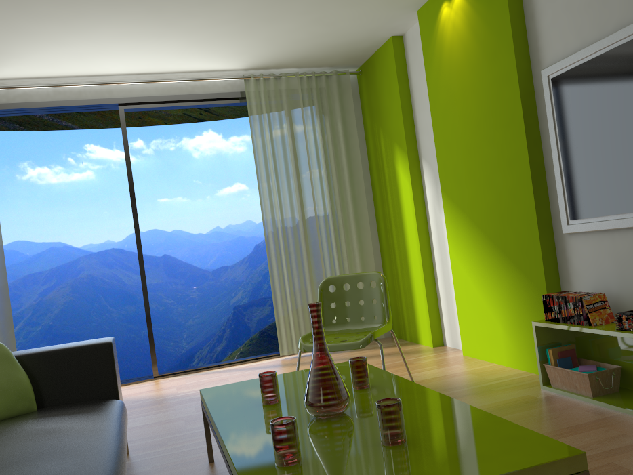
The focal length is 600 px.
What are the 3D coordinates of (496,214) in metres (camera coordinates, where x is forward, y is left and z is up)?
(3.87, -1.16, 0.15)

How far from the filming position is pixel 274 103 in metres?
5.53

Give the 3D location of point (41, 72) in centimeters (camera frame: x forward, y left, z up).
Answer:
(488, 220, 132)

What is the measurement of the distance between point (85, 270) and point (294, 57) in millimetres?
7175

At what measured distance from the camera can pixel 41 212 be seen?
10.6 meters

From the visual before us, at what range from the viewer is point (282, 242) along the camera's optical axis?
5.47 metres

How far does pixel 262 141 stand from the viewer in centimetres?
548

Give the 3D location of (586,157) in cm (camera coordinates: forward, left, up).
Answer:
(314, -142, 42)

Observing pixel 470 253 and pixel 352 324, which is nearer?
pixel 352 324

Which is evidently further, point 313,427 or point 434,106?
point 434,106

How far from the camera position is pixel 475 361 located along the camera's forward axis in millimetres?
4248

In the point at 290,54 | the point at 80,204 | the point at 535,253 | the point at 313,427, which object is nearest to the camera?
the point at 313,427

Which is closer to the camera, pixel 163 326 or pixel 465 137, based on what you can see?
pixel 465 137

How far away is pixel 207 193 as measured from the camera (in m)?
11.6

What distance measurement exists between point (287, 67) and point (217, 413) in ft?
12.8

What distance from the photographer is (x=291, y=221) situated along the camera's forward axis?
5505 millimetres

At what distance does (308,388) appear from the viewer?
2.09m

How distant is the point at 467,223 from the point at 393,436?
9.04 ft

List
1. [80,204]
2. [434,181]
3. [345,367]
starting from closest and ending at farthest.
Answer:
[345,367]
[434,181]
[80,204]

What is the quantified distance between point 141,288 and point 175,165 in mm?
2394

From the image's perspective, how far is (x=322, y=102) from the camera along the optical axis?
569 centimetres

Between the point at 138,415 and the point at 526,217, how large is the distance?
9.19ft

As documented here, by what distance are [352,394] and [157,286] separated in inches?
372
